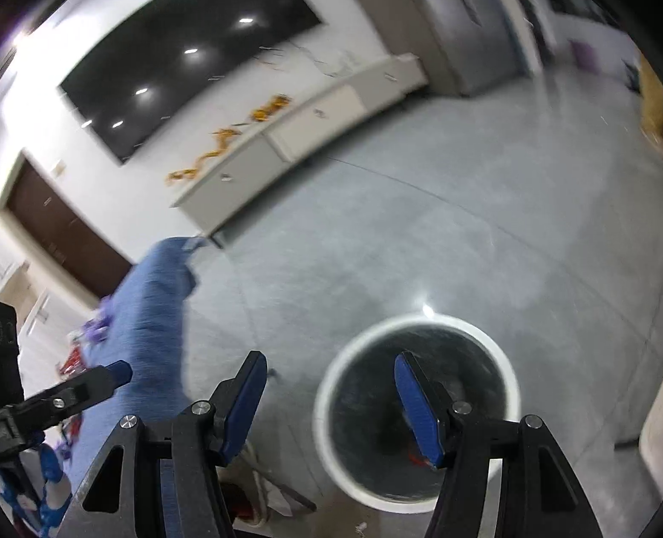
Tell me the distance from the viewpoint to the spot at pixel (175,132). 48.6 inches
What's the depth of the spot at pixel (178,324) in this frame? 12.9 inches
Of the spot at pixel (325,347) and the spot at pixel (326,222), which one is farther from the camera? the spot at pixel (326,222)
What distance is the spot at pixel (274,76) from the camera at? 51.9 inches
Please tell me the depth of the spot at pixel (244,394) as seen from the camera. 3.5 inches
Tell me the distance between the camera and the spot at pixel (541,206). 24.3 inches
